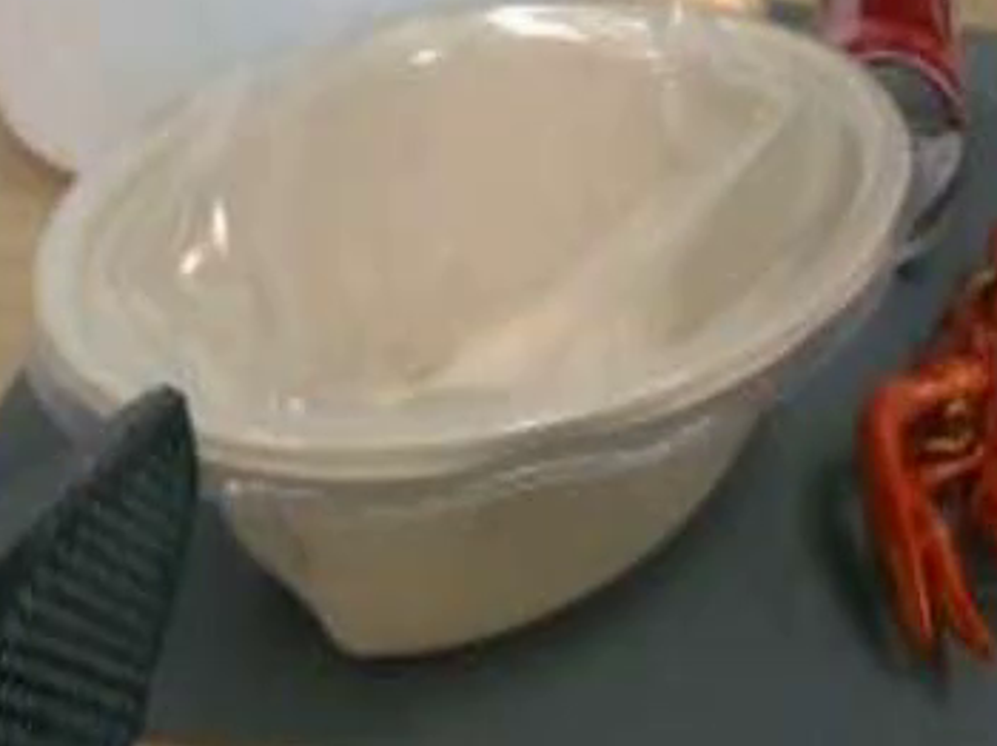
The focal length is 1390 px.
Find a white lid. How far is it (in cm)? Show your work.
Position in the image: (434, 246)
Edges: (40, 336), (903, 135)
Apparent span = sqrt((903 - 40)**2 + (336 - 135)**2) = 886 px
Actual span ~ 19.6 cm
Depth = focal length * actual span / apparent span = 1390 * 19.6 / 886 = 30.7 cm
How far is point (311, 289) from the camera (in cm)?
28.7
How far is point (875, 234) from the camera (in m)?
0.303
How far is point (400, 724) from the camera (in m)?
0.279
